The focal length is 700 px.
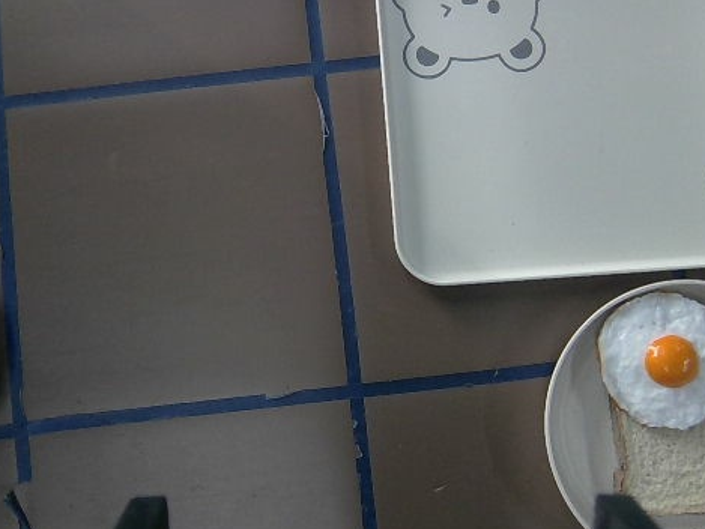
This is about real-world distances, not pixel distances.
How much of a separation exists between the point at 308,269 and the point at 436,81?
0.552ft

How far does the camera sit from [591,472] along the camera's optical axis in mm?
490

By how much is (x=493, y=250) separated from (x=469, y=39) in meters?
0.158

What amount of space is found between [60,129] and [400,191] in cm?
25.6

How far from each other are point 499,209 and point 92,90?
0.314 m

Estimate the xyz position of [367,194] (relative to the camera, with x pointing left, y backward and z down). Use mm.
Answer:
(-11, -509, -51)

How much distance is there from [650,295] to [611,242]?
0.048 meters

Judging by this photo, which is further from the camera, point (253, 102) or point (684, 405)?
point (253, 102)

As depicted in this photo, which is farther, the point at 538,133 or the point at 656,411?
the point at 538,133

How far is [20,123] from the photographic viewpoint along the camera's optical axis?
0.507 meters

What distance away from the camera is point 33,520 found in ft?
1.589

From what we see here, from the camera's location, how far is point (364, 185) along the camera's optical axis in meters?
0.510

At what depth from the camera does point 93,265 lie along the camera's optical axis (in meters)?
0.500

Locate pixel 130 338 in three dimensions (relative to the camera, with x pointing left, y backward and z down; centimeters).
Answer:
(16.1, -49.7, 5.4)

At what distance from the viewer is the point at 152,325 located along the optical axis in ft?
1.633

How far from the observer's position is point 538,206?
511 millimetres

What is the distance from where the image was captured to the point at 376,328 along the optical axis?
501 mm

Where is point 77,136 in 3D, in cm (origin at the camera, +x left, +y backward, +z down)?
(20.4, -50.8, -9.5)

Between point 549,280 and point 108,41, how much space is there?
0.370 metres

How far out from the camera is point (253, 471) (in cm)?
49.1
